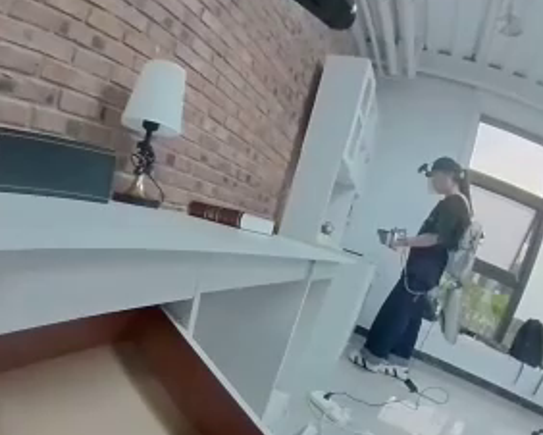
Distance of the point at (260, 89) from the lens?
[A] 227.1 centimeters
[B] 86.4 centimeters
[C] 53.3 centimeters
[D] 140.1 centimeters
[D]
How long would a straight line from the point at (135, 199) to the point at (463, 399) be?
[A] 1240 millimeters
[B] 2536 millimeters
[B]
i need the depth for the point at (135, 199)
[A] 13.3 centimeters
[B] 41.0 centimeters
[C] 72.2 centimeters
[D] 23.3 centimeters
[C]
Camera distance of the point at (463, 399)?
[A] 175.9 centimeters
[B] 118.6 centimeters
[A]
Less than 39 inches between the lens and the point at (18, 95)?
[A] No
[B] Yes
[B]
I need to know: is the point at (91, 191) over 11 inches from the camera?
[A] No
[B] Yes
[B]
